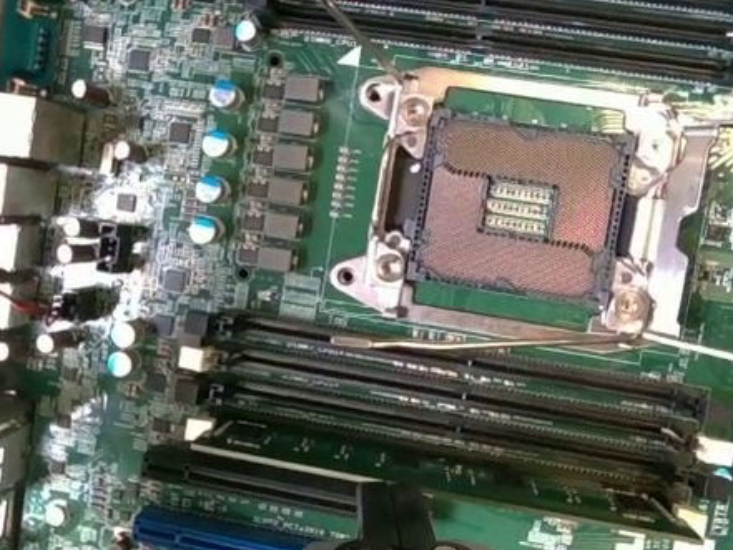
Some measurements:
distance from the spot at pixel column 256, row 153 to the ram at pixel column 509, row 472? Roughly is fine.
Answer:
around 5 inches
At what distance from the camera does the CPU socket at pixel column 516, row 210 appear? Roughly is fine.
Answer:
around 8 inches
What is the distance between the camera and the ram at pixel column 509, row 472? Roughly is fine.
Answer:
around 8 inches
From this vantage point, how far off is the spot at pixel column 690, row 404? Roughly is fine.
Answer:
around 7 inches
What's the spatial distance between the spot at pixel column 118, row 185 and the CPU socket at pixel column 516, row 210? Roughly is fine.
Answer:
around 5 inches
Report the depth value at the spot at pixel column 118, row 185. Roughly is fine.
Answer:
around 8 inches
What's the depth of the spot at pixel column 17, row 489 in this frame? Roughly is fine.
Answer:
around 8 inches
